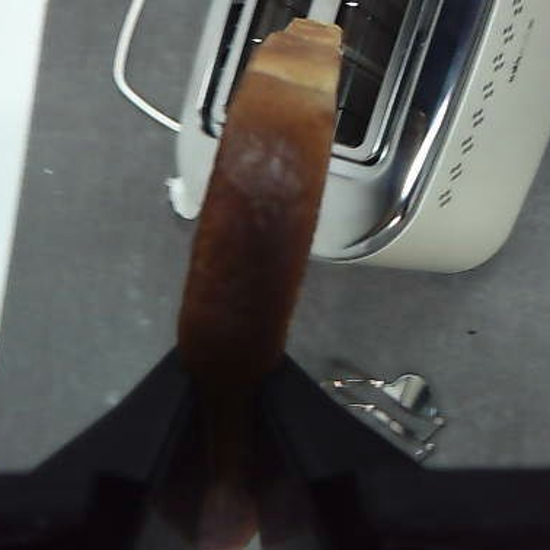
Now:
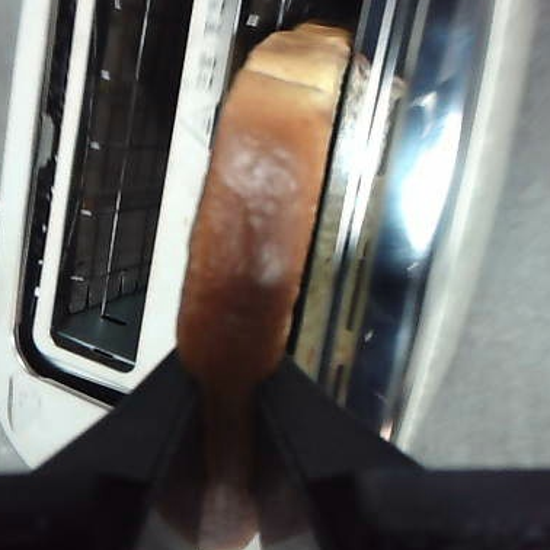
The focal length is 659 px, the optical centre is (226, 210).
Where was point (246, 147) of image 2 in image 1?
moved
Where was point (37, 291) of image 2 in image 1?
[217, 84]
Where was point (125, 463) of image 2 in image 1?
on the gripper
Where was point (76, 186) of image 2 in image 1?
[254, 17]
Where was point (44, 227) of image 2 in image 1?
[229, 42]
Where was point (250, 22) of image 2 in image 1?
out of view
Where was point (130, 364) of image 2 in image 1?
hidden
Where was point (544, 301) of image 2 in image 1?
out of view
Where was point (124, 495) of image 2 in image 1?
on the gripper
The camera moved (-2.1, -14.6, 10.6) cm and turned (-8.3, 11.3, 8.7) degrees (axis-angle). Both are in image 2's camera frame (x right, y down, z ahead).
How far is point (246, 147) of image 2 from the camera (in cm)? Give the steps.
Same point in image 1: it moved, so can't triangulate
Depth by eye ≈ 9.4 cm
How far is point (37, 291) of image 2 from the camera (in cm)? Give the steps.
Same point in image 1: (217, 84)
Lens distortion: small
Without the rotation = (217, 84) rotated by (8.3, -11.3, -8.7) degrees = (54, -10)
Shift in y = -10 − 291 = -301 px
Pixels from centre = -10 − 210 = -220 px
Depth = (focal length × move down − pixels from centre × move ahead) / shift = (659 × (-14.6) − (-220) × 10.6) / (-301) = (-9621.4 − (-2332)) / (-301) = -7289.4 / (-301) = 24.2 cm
